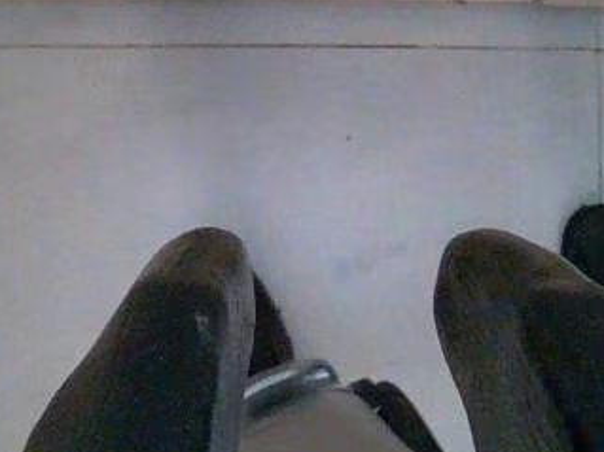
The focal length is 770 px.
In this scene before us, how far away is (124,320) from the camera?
0.072 m

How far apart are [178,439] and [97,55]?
0.612 metres

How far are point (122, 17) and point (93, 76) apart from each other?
54mm

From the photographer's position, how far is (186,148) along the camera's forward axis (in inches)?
25.19

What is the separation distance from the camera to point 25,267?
0.636 meters

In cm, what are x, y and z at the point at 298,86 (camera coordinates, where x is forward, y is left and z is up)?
(64.4, 0.4, 11.8)

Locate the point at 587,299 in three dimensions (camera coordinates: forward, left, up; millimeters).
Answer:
(75, -28, -7)

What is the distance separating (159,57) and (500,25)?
11.44 inches

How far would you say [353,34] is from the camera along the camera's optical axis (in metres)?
0.644

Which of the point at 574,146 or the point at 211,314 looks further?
the point at 574,146

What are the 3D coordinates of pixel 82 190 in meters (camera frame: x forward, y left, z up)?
(0.636, 0.183, 0.030)

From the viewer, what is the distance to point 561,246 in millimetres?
668

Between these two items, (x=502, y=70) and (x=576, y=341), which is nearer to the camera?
(x=576, y=341)

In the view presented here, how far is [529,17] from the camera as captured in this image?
657mm

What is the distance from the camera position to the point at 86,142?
24.95 inches

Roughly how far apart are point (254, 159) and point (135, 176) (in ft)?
0.329

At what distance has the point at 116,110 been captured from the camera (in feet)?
2.080

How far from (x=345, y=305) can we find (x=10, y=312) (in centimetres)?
28.0

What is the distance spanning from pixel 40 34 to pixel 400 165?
31.8 cm

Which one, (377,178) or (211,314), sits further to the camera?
(377,178)

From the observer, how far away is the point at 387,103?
2.135 ft
